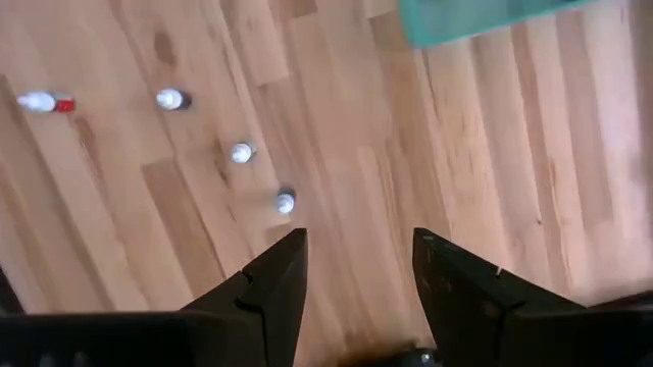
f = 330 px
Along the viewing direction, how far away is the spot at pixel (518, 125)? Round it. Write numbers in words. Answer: thirty-four centimetres
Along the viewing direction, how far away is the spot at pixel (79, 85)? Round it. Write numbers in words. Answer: thirty-two centimetres
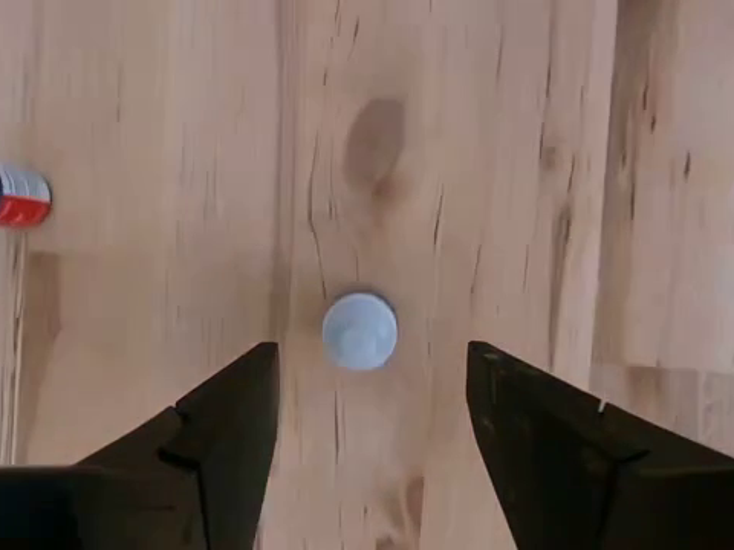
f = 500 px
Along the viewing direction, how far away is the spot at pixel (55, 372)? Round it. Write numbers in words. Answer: fifteen centimetres
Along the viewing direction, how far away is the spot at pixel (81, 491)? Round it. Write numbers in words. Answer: three centimetres
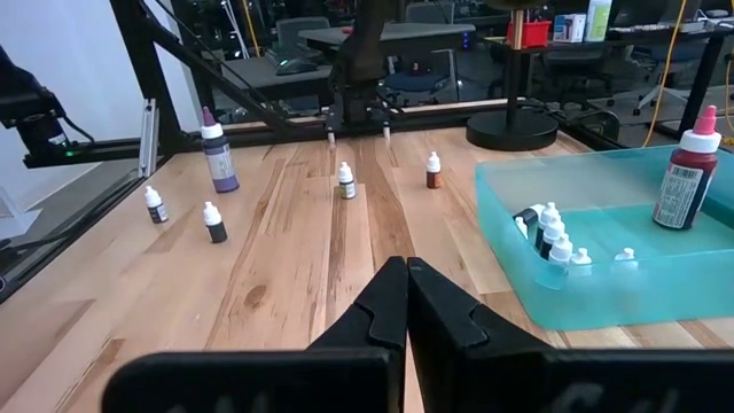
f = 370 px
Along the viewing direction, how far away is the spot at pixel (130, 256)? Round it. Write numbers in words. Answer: forty-two centimetres
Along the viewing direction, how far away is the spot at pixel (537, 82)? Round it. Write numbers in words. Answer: three hundred thirty-eight centimetres
